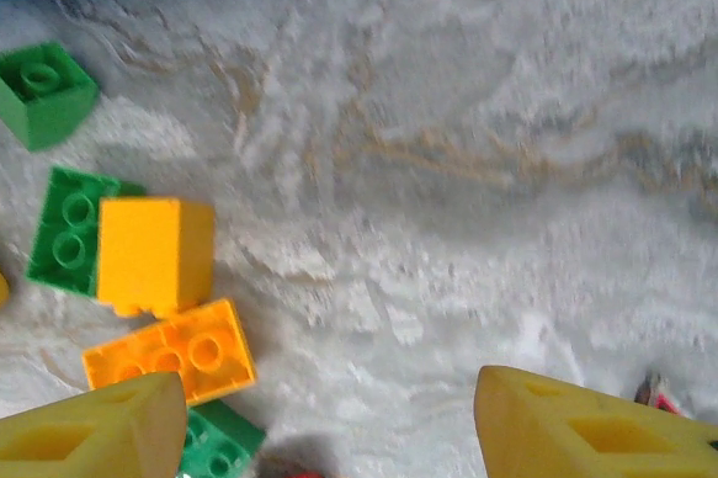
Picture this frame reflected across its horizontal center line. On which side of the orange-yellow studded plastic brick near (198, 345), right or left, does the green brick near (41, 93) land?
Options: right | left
left
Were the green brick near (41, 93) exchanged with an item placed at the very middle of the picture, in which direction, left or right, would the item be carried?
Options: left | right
left
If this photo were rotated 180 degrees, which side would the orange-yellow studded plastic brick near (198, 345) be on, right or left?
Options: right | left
right
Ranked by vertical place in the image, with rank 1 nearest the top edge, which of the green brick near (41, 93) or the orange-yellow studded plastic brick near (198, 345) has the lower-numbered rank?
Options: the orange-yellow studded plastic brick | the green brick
the green brick
